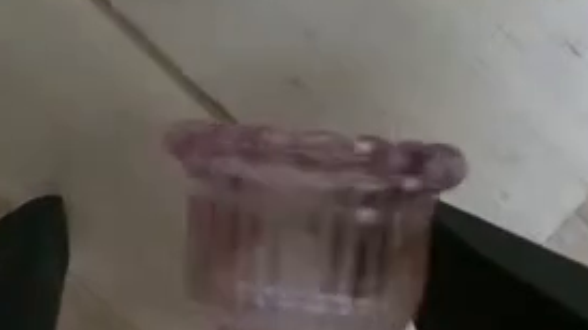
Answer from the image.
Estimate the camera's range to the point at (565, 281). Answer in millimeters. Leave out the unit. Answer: 83
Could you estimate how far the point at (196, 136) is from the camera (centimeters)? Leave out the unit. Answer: 10.1
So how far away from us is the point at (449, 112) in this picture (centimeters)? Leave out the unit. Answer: 12.2
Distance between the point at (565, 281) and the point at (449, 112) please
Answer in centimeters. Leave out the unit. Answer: 4.5
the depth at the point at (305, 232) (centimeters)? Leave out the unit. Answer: 9.1
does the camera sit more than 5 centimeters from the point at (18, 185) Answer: yes
